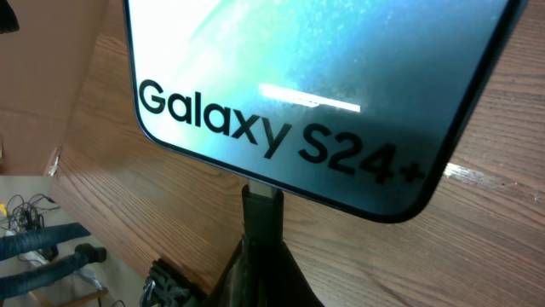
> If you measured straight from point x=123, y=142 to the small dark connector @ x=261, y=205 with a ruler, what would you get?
About 60.0 centimeters.
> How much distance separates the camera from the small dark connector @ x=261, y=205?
About 8.4 centimeters.
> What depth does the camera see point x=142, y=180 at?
About 56.2 centimeters.
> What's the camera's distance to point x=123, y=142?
About 59.4 centimeters.
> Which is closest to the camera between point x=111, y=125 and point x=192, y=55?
Point x=192, y=55.
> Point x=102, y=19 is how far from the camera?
About 66.0 centimeters.
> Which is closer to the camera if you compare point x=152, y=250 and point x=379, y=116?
Point x=379, y=116.
